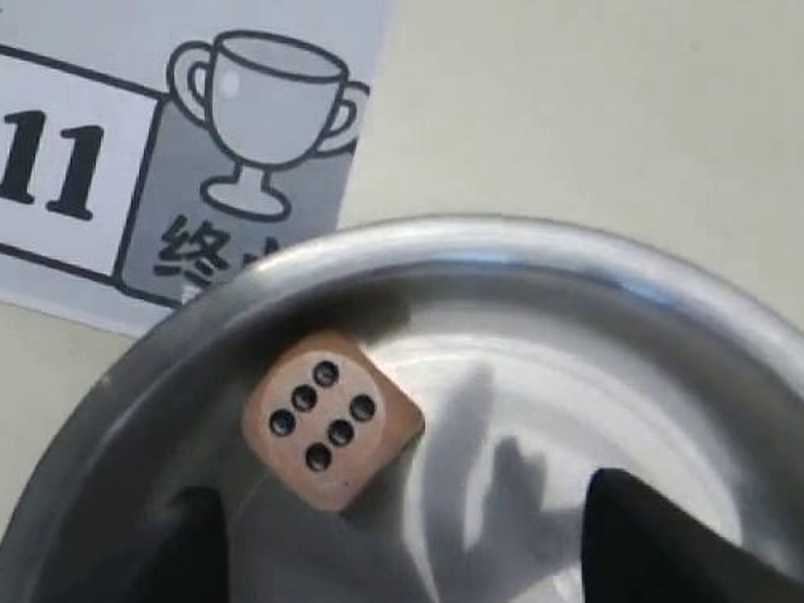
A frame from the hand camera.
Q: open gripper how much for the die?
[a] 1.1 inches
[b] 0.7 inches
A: a
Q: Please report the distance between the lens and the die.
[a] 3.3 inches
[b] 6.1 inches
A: b
